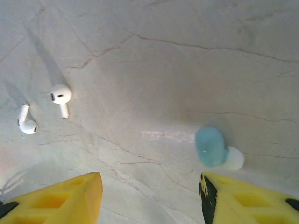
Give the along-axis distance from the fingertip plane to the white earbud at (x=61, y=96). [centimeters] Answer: 6.7 centimeters
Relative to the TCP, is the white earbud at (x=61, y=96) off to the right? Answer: no
